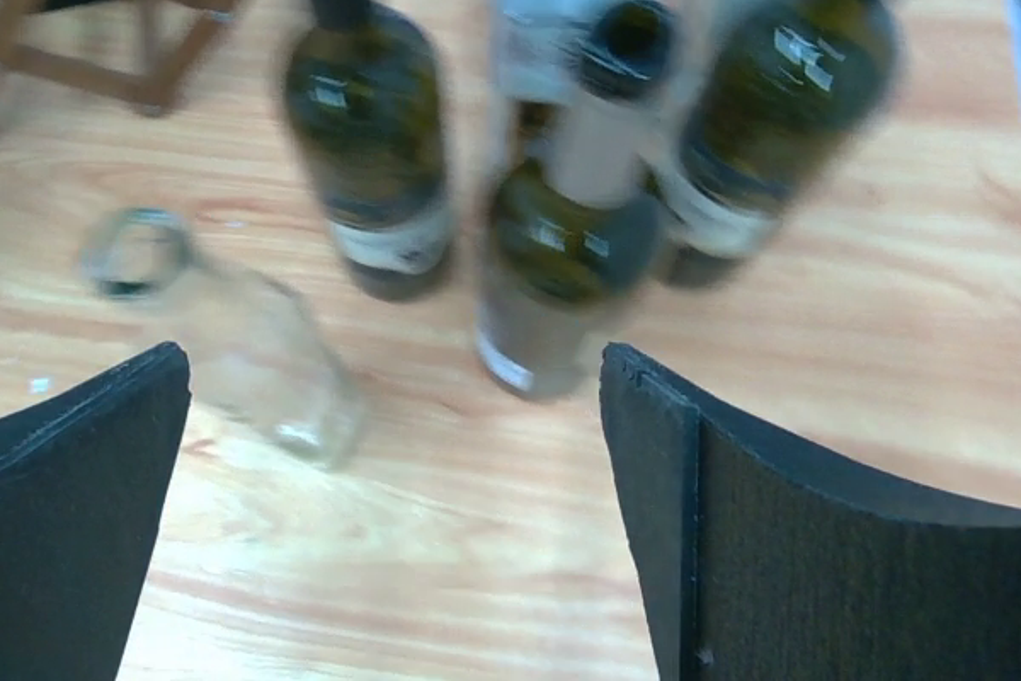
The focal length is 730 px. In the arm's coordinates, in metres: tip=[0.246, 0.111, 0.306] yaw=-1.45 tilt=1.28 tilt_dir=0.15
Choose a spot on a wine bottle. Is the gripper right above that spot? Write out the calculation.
Wine bottle: pixel (797, 84)
Where the gripper would land: (449, 510)
Error right in the picture ~ 0.144 m
Error up in the picture ~ 0.139 m
Picture right, in the arm's axes = (cos(yaw), sin(yaw)) = (cos(-1.45), sin(-1.45)) = (0.121, -0.993)
Picture up, in the arm's axes = (-sin(yaw), cos(yaw)) = (0.993, 0.121)
Move = error right * picture right + error up * picture up = 0.144 * (0.121, -0.993) + 0.139 * (0.993, 0.121) = (0.155, -0.126) m
Target = tip + move = (0.246, 0.111) + (0.155, -0.126) = (0.401, -0.015) m
Length of the move = sqrt(0.155**2 + (-0.126)**2) = 0.200 m
Lined up (within 0.02 m)? 0.200 >= 0.02, so no
